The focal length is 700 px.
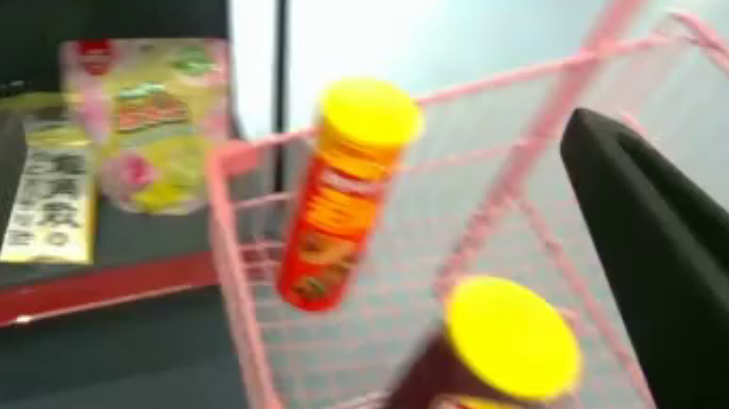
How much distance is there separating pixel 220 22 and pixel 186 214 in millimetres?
267

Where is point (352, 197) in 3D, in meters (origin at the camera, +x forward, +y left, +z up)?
(0.486, 0.010, 0.004)

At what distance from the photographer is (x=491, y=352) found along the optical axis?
1.186 ft

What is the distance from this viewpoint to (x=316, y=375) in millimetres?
1200

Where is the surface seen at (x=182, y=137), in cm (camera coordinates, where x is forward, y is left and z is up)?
(70.9, 19.2, 6.9)

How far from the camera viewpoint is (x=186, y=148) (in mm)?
718

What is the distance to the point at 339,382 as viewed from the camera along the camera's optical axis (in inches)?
47.21

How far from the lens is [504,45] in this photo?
1.954 m

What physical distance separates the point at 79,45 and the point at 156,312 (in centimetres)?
54.8

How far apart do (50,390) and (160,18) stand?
586 millimetres

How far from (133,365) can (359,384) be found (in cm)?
37.9

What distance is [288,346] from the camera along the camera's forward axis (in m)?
1.215

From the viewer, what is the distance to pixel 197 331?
1.086m

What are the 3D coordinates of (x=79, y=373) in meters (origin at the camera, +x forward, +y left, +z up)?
(1.026, 0.436, -0.263)

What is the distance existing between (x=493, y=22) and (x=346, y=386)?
1.205 meters

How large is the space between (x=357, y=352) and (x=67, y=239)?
2.099ft

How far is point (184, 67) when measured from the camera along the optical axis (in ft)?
2.223

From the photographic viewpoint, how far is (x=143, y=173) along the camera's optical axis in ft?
2.393
